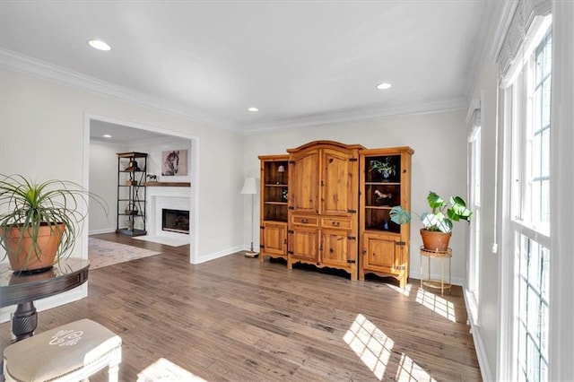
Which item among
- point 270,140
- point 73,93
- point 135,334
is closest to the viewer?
point 135,334

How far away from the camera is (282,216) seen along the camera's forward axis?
518 centimetres

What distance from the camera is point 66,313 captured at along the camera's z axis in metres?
2.84

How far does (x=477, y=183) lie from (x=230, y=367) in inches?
119

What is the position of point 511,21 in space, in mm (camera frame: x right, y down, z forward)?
(1144, -865, 1407)

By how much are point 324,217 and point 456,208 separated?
173 centimetres

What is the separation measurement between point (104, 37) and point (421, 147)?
155 inches

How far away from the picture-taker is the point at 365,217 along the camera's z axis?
4.15 m

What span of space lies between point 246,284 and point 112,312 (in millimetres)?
1523

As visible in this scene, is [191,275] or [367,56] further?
[191,275]

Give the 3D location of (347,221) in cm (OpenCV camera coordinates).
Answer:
(87, 43, 396)

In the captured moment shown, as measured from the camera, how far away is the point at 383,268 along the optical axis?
12.3ft

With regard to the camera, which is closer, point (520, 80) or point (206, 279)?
point (520, 80)

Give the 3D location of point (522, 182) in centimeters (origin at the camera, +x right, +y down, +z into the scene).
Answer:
(121, -4, 142)

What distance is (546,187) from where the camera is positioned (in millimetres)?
1141

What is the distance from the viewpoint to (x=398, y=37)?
89.7 inches

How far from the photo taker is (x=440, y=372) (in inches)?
77.8

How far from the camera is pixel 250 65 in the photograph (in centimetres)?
282

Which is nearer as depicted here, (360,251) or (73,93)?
(73,93)

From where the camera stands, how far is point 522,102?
1435 millimetres

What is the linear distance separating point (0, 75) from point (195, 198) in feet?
8.73

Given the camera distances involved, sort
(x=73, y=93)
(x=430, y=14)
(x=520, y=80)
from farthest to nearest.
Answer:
(x=73, y=93)
(x=430, y=14)
(x=520, y=80)

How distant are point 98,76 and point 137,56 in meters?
0.87
